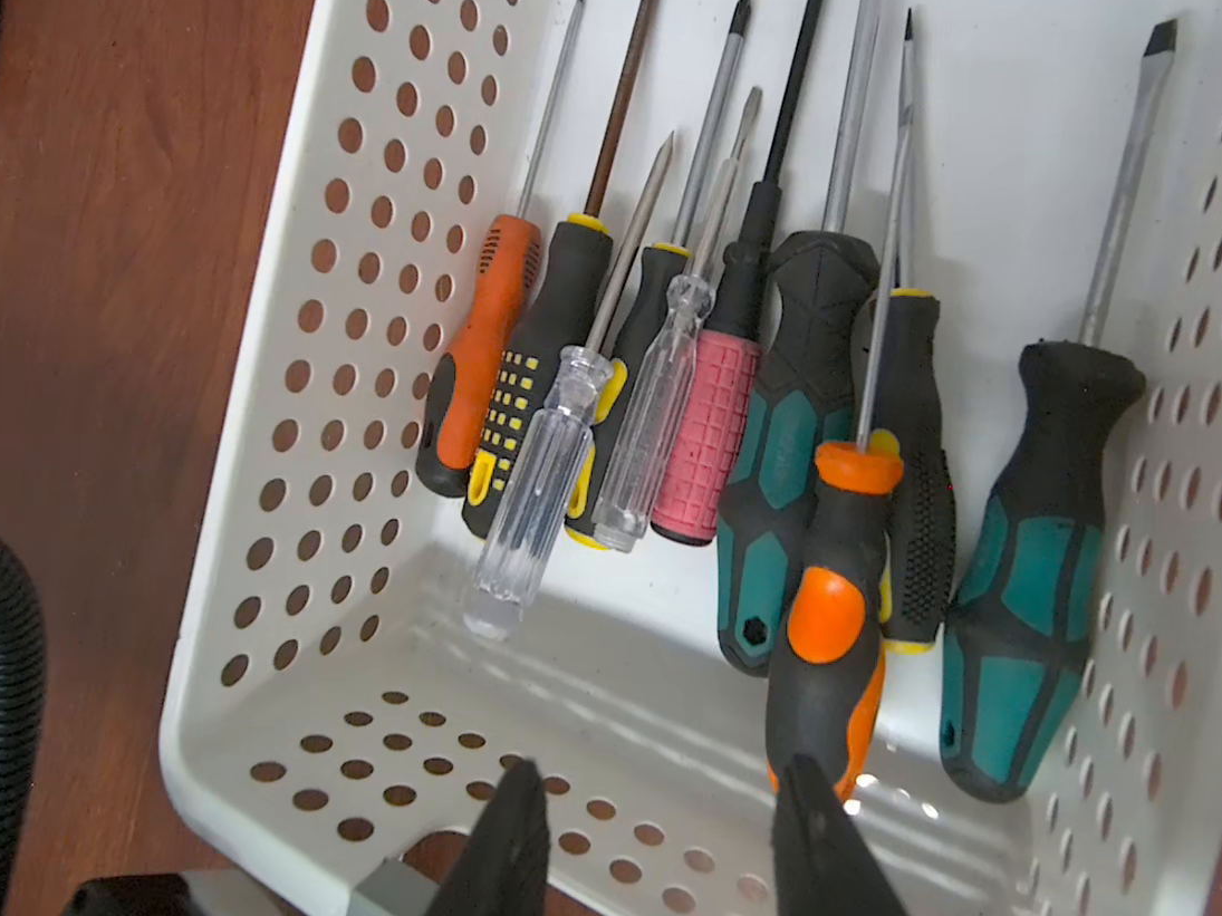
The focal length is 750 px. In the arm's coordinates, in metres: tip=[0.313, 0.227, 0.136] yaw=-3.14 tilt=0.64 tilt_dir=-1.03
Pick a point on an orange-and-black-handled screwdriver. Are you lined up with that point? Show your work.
Orange-and-black-handled screwdriver: pixel (826, 656)
Spot straight below the gripper: (787, 636)
Offset right in the picture: about 0.009 m
Offset up in the picture: about -0.003 m
Picture right, in the arm's axes = (cos(yaw), sin(yaw)) = (cos(-3.14), sin(-3.14)) = (-1.000, -0.002)
Picture up, in the arm's axes = (-sin(yaw), cos(yaw)) = (0.002, -1.000)
Move = offset right * picture right + offset up * picture up = 0.009 * (-1.000, -0.002) + (-0.003) * (0.002, -1.000) = (-0.009, 0.003) m
New position = tip + move = (0.313, 0.227) + (-0.009, 0.003) = (0.304, 0.230) m
Distance to move = sqrt((-0.009)^2 + 0.003^2) = 0.009 m
Lined up (within 0.02 m)? 0.009 < 0.02, so yes
